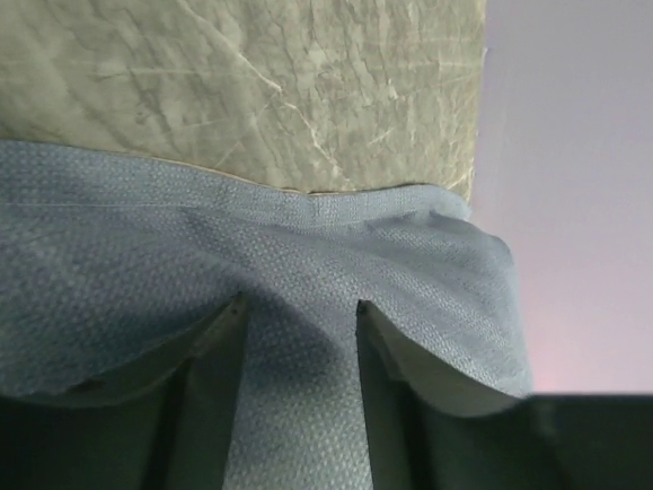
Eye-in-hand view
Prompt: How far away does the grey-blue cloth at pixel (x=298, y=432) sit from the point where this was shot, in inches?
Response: 5.5 in from the camera.

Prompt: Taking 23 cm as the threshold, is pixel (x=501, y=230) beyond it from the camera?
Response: yes

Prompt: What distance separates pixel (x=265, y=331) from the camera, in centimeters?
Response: 15.5 cm.

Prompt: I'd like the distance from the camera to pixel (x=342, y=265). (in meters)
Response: Somewhere near 0.201 m.

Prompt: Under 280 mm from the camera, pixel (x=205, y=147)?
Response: yes

